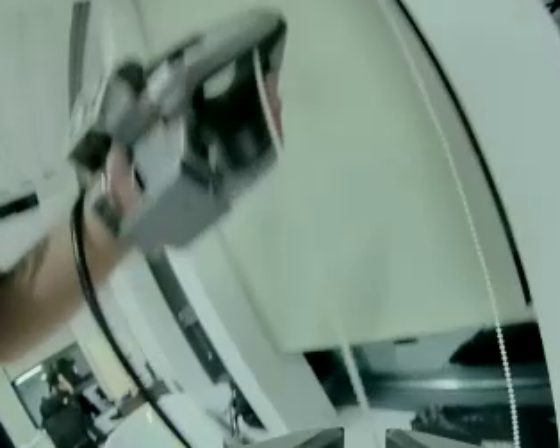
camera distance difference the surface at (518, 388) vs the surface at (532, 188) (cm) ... 23
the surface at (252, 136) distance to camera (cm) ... 22
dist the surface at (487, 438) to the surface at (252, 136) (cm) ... 57
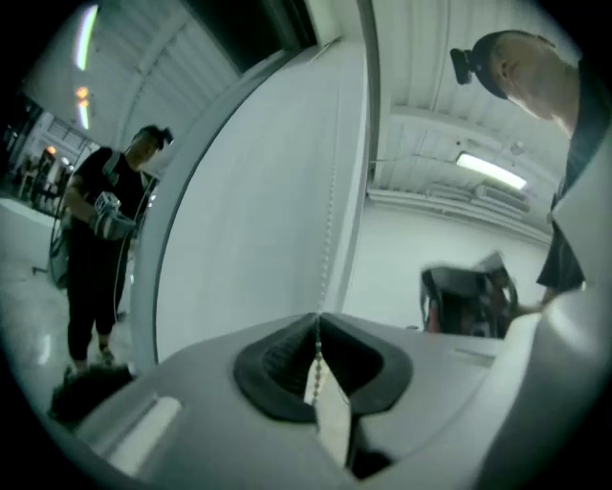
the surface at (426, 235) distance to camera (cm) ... 210
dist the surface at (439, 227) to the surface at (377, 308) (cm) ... 180
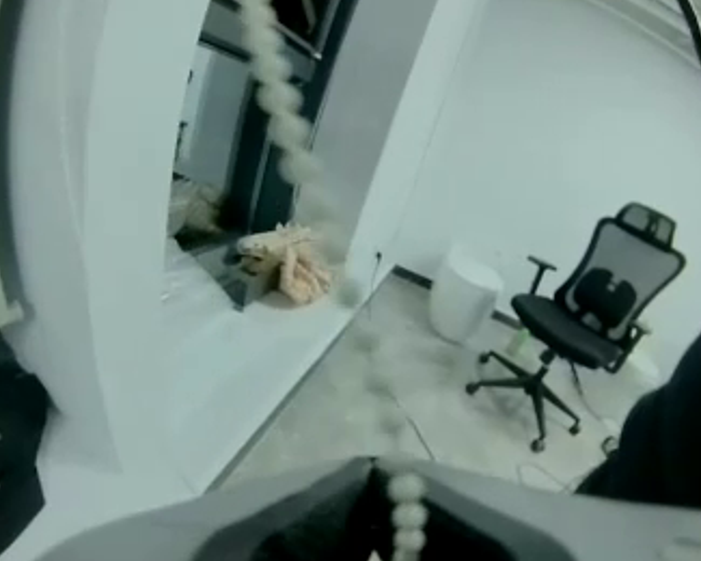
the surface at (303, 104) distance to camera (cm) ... 91
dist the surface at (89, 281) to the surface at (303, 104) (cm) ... 86
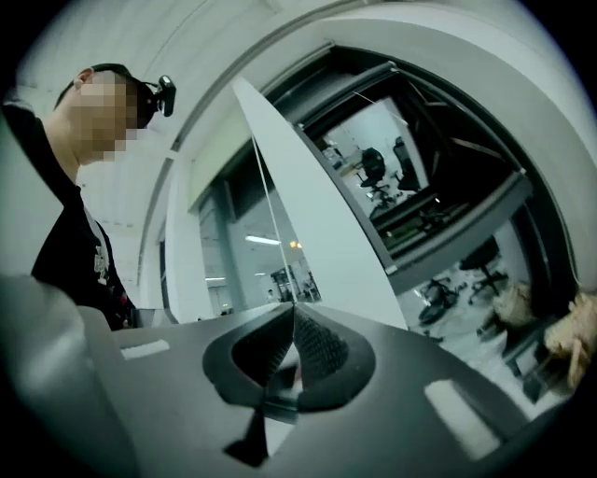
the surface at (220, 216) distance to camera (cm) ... 113
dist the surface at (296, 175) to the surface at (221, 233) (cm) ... 103
